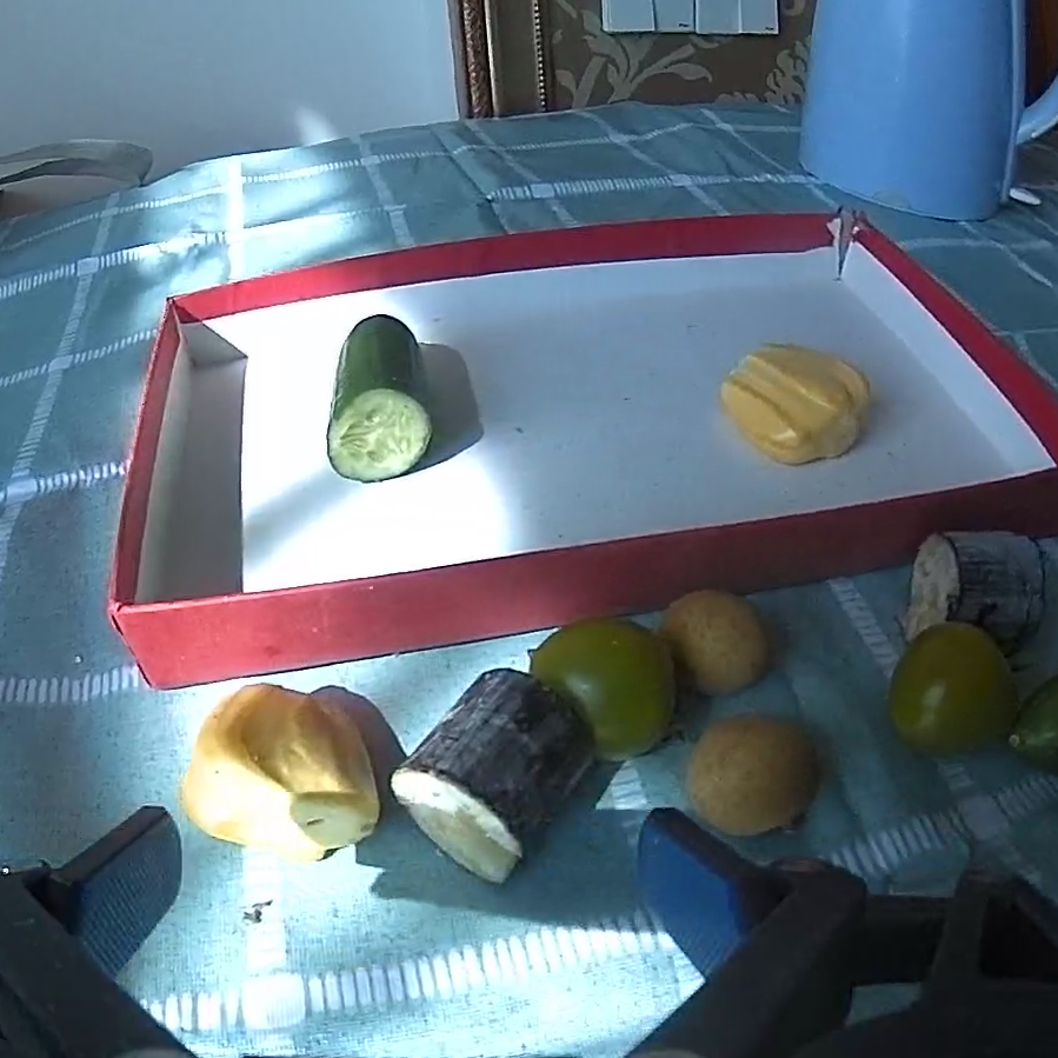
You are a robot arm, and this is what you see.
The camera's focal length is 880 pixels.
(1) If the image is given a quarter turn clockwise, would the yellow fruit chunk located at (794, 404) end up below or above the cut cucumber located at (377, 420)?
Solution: below
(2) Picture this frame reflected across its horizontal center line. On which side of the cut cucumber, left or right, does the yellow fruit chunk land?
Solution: right
